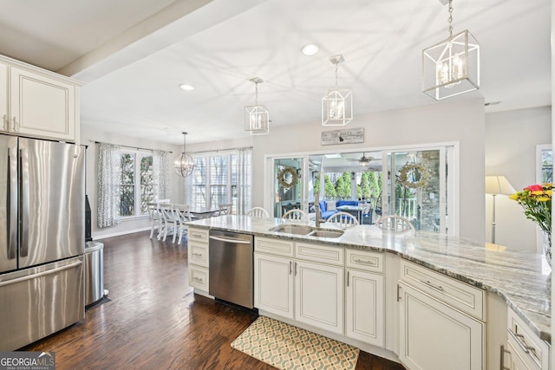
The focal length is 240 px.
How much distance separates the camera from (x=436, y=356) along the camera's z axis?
144 cm

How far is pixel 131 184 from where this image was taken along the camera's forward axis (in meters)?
6.43

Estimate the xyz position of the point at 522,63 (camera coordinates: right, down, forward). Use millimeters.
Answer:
(2537, -1257, 2443)

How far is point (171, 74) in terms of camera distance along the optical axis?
8.76 ft

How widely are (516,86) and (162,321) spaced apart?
4974 mm

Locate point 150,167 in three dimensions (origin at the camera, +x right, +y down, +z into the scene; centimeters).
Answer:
(-370, -50, 686)

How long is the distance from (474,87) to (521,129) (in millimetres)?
3736

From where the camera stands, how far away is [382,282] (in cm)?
181

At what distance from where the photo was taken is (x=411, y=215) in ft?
13.3

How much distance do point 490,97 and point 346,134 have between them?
2.07m

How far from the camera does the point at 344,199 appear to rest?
941 centimetres

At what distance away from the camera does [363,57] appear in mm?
2320

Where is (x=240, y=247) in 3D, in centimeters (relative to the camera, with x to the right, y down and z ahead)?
(-39, 66, 248)

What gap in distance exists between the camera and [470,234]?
349 centimetres

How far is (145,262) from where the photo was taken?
4.09 meters

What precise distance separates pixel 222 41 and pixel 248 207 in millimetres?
4916

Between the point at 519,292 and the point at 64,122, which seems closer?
the point at 519,292

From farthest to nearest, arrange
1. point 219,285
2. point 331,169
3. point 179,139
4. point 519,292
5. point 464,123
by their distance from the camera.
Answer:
point 331,169, point 179,139, point 464,123, point 219,285, point 519,292

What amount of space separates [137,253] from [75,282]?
8.56 feet

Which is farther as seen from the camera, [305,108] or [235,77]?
[305,108]

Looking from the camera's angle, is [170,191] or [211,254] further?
[170,191]

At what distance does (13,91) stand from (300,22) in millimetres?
2323

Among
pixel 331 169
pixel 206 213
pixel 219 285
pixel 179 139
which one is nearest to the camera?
pixel 219 285
